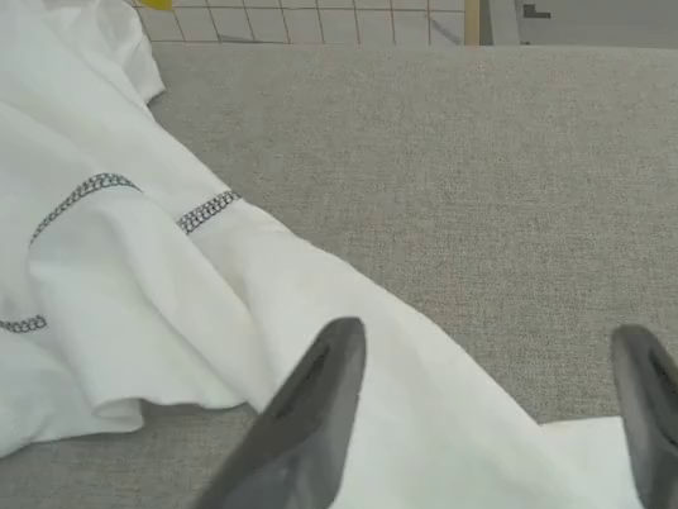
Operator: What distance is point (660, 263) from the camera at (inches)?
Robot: The camera is 9.1 in from point (660, 263).
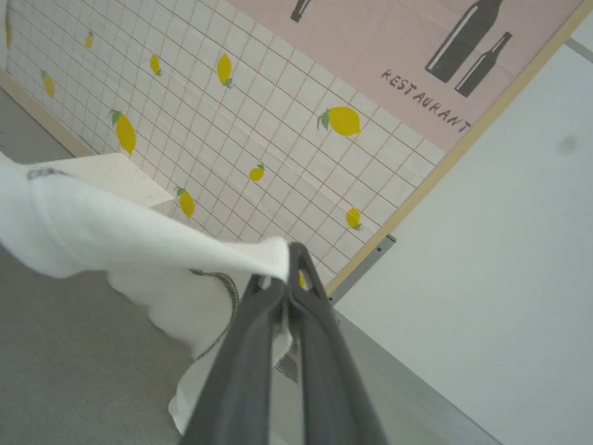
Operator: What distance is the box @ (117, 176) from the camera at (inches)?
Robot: The camera is 29.5 in from the box @ (117, 176).
